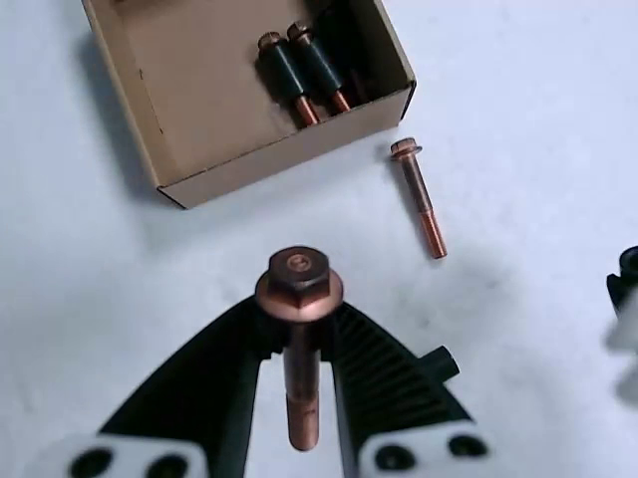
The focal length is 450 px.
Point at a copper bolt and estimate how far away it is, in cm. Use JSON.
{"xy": [419, 197], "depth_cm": 28.0}
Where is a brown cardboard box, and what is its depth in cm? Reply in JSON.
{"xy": [200, 90], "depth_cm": 30.1}
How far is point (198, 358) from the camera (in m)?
0.103
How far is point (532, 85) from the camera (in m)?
0.295
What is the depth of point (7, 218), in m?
0.295
